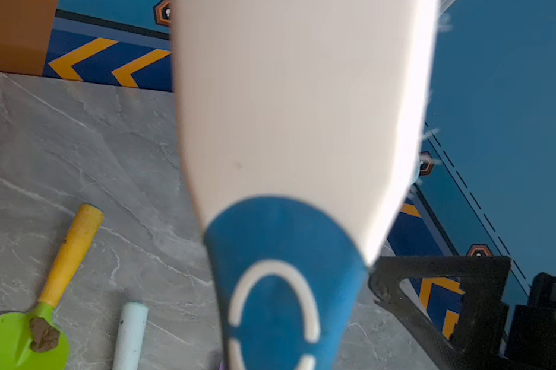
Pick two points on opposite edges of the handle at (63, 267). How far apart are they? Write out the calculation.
Physical span: about 9.7 cm
Edge pixels: (46, 303), (94, 207)
Apparent span = sqrt((94 - 46)^2 + (303 - 207)^2) = 107 px
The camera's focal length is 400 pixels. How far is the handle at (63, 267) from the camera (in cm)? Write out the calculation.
Depth = focal length * physical span / apparent span = 400 * 9.7 / 107 = 36.3 cm
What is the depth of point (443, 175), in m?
0.769
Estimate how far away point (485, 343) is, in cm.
20.1
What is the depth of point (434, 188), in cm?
78.3
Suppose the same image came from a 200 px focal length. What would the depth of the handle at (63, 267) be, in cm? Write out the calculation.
Depth = focal length * physical span / apparent span = 200 * 9.7 / 107 = 18.1 cm
